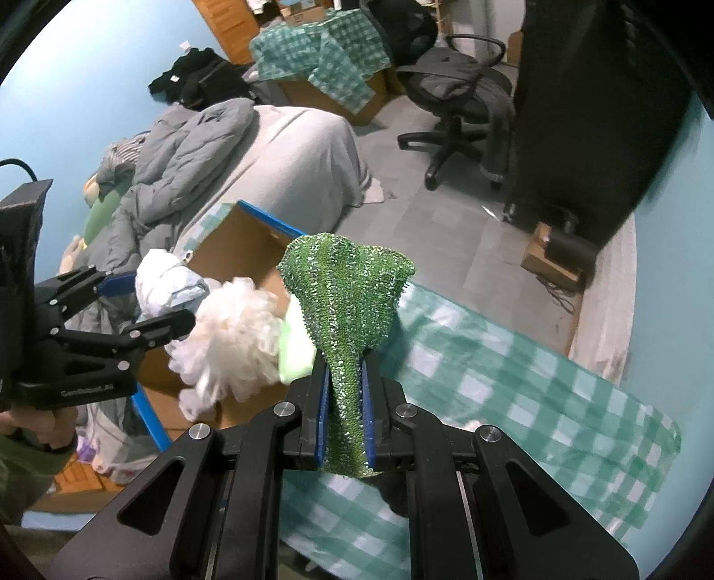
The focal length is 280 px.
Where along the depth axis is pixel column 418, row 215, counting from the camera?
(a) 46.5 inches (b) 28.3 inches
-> (a) 46.5 inches
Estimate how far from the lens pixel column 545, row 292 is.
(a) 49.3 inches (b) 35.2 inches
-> (b) 35.2 inches
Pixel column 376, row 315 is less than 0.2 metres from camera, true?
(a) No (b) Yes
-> (b) Yes
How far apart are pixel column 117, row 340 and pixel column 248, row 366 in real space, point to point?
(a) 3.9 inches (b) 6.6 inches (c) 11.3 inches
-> (b) 6.6 inches
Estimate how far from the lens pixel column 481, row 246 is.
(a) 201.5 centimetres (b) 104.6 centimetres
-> (b) 104.6 centimetres
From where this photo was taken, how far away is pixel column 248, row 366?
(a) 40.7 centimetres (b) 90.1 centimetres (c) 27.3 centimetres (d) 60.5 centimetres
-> (c) 27.3 centimetres
